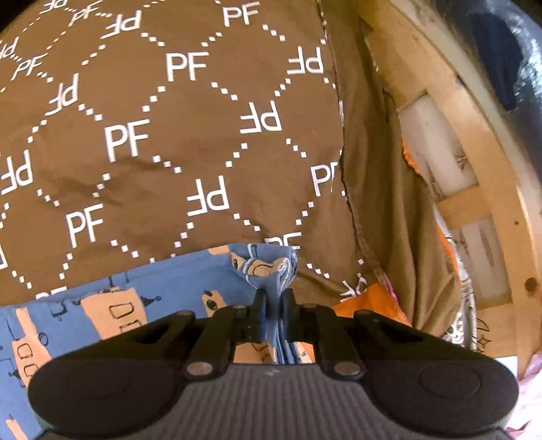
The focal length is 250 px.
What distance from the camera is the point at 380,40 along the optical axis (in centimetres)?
26.4

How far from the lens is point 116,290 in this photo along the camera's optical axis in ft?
0.476

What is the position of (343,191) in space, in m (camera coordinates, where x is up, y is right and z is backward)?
(0.037, 0.059, -0.207)

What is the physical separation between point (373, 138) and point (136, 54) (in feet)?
0.739

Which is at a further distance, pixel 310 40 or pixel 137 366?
pixel 310 40

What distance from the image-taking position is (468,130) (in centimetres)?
23.2

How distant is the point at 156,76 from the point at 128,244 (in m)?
0.123

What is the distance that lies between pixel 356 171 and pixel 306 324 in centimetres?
16.4

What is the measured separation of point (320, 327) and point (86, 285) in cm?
16.0

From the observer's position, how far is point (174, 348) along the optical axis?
68 millimetres

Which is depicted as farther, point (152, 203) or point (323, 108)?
point (323, 108)

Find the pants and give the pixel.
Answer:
[268,271]

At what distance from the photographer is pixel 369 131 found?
224mm

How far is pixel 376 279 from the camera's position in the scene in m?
0.203

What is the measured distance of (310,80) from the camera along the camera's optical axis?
0.596ft

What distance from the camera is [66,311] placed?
12.3 centimetres

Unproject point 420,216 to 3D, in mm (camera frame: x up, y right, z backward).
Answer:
(17, 130, -197)

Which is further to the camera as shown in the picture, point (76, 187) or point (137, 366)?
point (76, 187)
